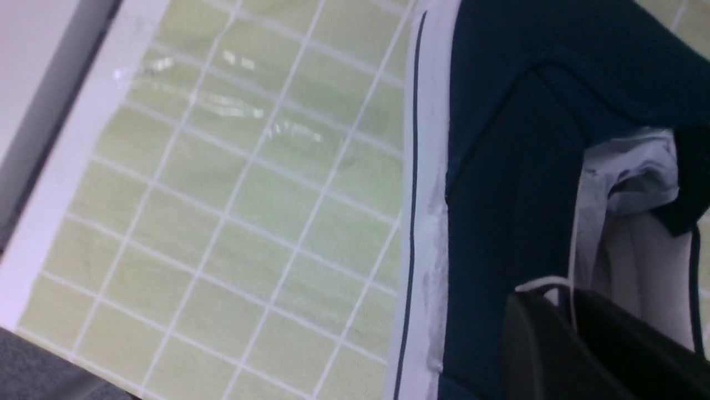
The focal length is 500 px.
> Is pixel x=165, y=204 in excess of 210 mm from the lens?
Yep
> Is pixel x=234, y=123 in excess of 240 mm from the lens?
Yep
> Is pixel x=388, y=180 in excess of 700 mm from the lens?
Nope
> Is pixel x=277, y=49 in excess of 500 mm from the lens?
Nope
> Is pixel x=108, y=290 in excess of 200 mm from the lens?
Yep
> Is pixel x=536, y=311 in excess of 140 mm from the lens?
Nope
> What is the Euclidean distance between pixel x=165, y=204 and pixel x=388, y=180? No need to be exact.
~136 mm
